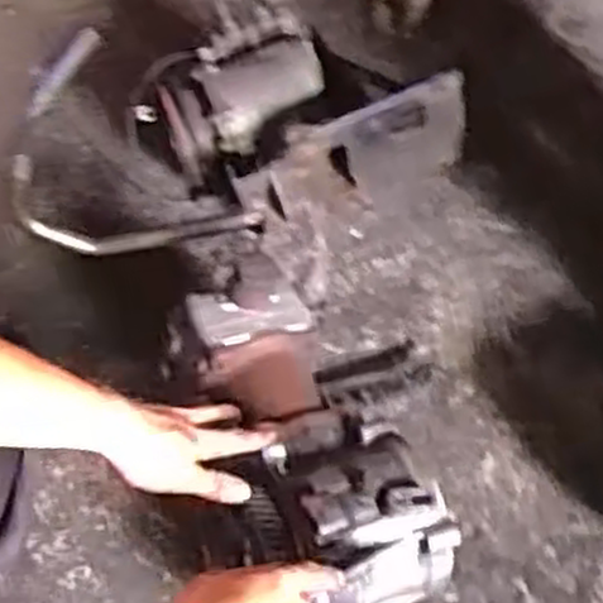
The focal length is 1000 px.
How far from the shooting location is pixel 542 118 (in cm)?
143.0

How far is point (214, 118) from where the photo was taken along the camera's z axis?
45.20 inches

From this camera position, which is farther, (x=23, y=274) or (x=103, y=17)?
(x=103, y=17)

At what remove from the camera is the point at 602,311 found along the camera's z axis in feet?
3.668

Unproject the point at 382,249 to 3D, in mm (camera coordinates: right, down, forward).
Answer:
(98, -63, 1211)

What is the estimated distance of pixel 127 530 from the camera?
972 millimetres

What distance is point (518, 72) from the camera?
57.43 inches

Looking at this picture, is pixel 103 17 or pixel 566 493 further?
pixel 103 17

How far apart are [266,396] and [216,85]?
409 mm

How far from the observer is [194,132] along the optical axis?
114.9 cm

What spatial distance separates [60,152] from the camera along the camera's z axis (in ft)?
4.046

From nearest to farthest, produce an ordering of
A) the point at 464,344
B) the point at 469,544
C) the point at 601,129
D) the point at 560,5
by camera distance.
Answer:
the point at 469,544, the point at 464,344, the point at 601,129, the point at 560,5

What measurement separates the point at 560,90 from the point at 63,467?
87.7 centimetres

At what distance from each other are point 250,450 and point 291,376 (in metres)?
0.159

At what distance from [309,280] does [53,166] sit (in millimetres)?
346

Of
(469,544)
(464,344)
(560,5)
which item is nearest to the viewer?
(469,544)

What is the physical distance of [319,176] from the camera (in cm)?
115.8

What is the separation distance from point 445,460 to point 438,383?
0.091m

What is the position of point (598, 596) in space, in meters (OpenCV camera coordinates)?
(0.286, 0.284, 0.967)

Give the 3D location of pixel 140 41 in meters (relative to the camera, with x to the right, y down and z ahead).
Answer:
(-0.232, -0.376, 1.448)

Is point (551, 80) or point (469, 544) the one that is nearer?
point (469, 544)

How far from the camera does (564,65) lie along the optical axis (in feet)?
4.720

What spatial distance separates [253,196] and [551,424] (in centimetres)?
41.0
